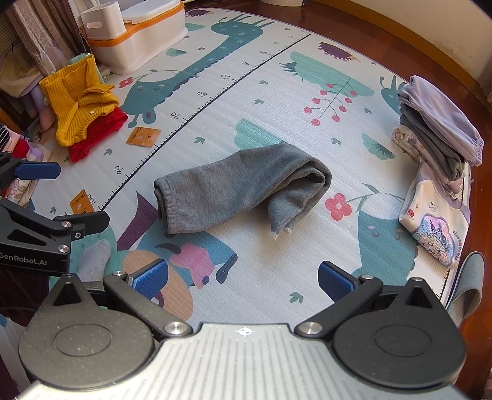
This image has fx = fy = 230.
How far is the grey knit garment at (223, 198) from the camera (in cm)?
43.2
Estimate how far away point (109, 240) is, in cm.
43.6
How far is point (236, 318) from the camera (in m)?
0.377
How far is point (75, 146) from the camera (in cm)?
50.2
